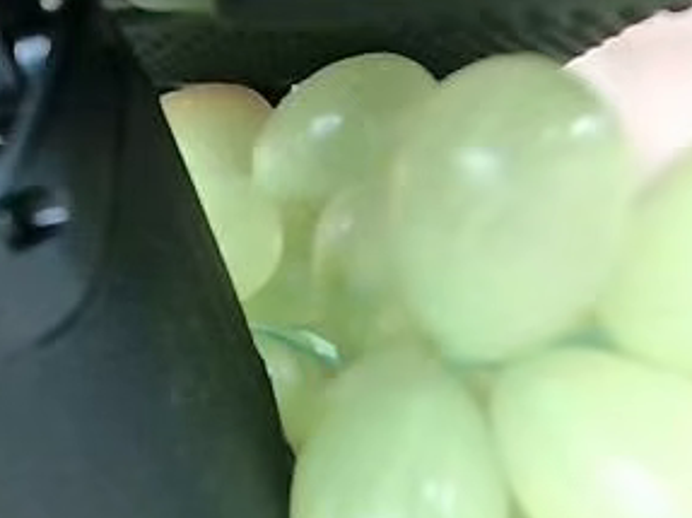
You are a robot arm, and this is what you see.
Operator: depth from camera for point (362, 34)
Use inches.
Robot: 3.1 inches
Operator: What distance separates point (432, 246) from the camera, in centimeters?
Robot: 7.7 centimeters
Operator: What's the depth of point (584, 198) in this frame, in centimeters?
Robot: 7.5 centimeters
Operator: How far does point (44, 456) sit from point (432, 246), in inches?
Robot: 1.7 inches
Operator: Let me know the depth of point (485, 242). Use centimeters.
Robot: 7.6 centimeters
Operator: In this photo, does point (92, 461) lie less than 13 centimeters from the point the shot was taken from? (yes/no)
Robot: Yes
